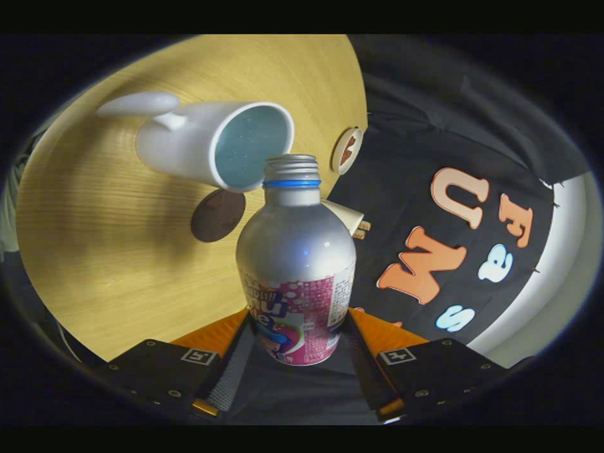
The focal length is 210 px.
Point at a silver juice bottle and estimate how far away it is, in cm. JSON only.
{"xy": [295, 241], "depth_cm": 9.3}
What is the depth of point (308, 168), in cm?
9.7
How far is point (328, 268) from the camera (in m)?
0.10
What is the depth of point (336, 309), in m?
0.11
